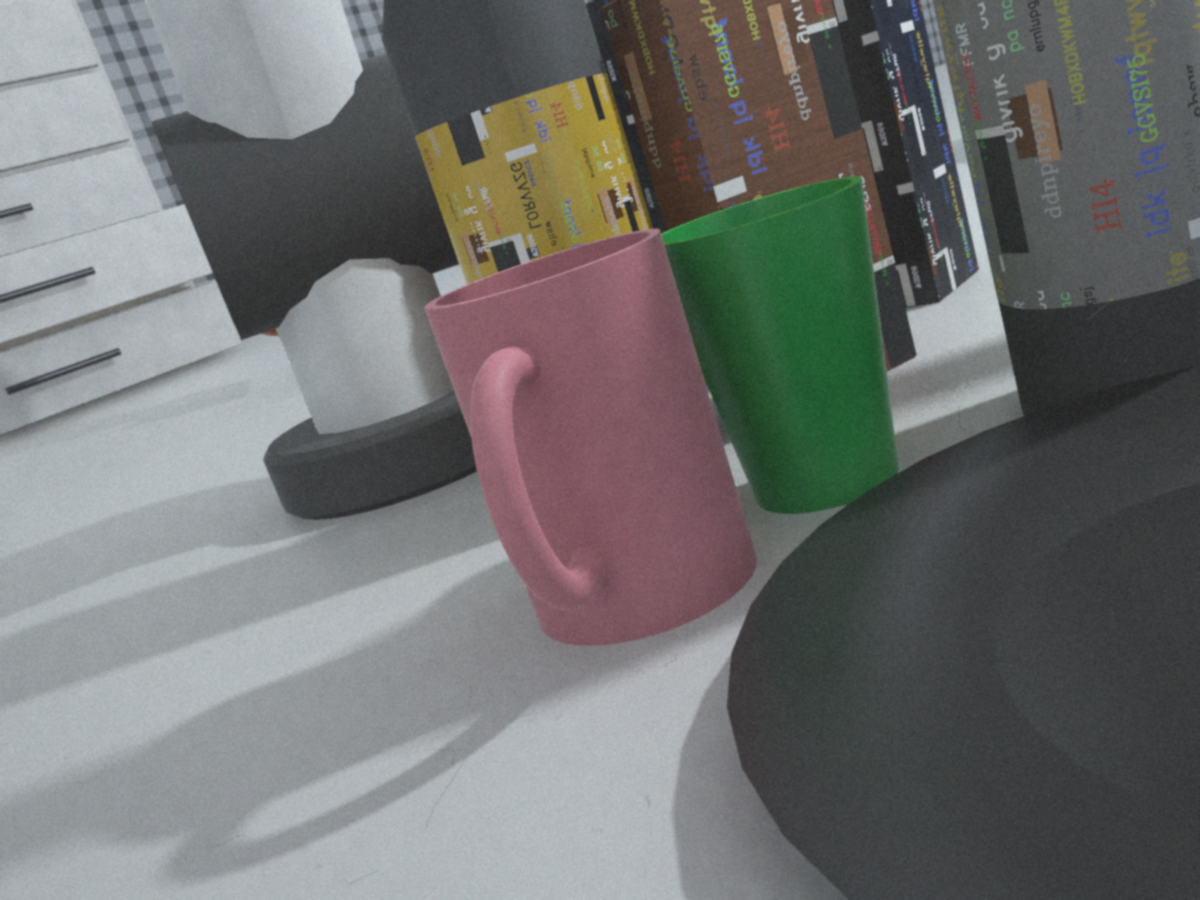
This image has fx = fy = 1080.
Q1. How much distance separates the camera from the mug at pixel <597, 440>? Tell me briefly.
A1. Approximately 0.279 m.

Q2. Tell me how far into the scene the cup at pixel <792, 341> sits, measured from the camera. Tell me briefly.
A2. About 0.319 m from the camera.

Q3. Check if the surface at <970, 212> is closer to camera than the surface at <307, 310>.
A3. no

Q4. Which has the larger distance to the camera, the surface at <1065, 784> or the surface at <663, 303>? Tell me briefly.
A4. I'd go with the surface at <663, 303>.

Q5. Guess how far the surface at <1112, 422> is from the lens. Tell me briefly.
A5. I'd estimate 0.301 m.

Q6. Please report how much more distance separates the camera from the surface at <1034, 396> than from the surface at <514, 424>. Tell me briefly.
A6. About 0.066 m further away.

